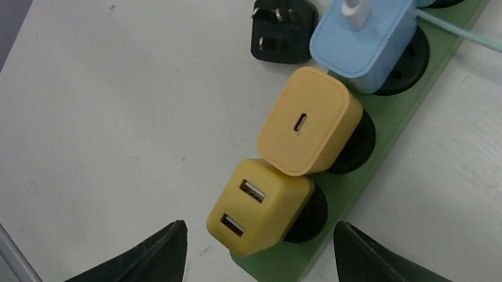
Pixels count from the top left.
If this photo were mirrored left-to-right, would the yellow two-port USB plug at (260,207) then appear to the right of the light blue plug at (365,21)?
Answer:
yes
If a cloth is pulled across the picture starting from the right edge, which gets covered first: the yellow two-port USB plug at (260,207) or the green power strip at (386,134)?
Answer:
the green power strip
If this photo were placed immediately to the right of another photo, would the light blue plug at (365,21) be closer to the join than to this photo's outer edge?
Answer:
no
